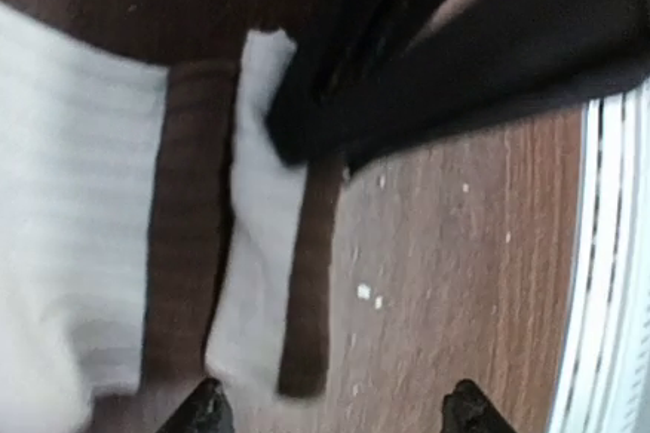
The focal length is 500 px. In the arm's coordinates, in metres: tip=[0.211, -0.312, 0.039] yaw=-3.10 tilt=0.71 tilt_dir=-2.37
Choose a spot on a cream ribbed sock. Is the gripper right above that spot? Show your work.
Cream ribbed sock: pixel (2, 138)
Going straight down, the gripper lands at: (304, 381)
Error right in the image ≈ -0.062 m
Error up in the image ≈ 0.055 m
Image right, in the arm's axes = (cos(yaw), sin(yaw)) = (cos(-3.10), sin(-3.10)) = (-0.999, -0.042)
Image up, in the arm's axes = (-sin(yaw), cos(yaw)) = (0.042, -0.999)
Move = error right × image right + error up × image up = -0.062 × (-0.999, -0.042) + 0.055 × (0.042, -0.999) = (0.064, -0.052) m
New position = tip + move = (0.211, -0.312) + (0.064, -0.052) = (0.275, -0.364) m
Distance to move = √(0.064² + (-0.052)²) = 0.082 m
Lined up (within 0.02 m)? 0.082 ≥ 0.02, so no
